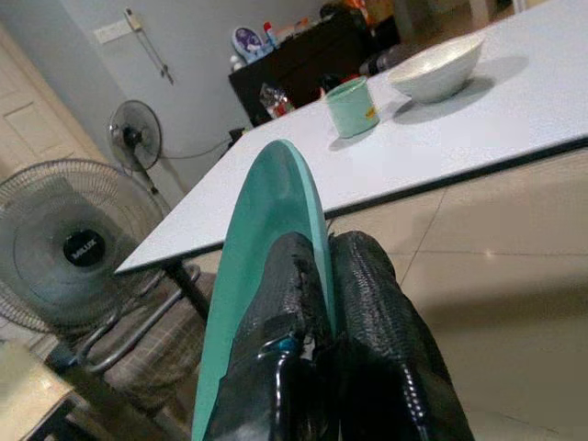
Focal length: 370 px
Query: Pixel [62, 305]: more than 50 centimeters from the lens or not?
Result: yes
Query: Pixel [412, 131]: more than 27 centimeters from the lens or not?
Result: yes
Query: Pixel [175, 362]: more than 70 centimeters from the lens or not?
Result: yes
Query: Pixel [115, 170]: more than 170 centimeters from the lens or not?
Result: no
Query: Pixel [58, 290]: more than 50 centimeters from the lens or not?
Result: yes
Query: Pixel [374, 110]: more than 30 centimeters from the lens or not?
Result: yes
